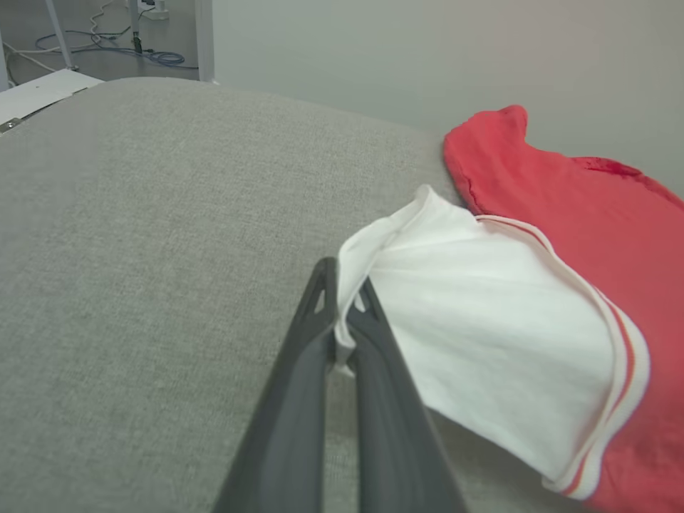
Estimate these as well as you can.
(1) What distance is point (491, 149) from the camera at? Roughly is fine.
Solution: It's 13 inches away.
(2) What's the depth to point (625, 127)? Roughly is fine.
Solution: I'd say 22 inches.
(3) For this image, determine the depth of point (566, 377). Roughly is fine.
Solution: 5 inches.
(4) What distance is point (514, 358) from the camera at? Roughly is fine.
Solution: Its depth is about 5 inches.
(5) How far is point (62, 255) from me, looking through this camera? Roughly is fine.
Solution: About 7 inches.
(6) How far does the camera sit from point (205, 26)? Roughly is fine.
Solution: About 21 inches from the camera.
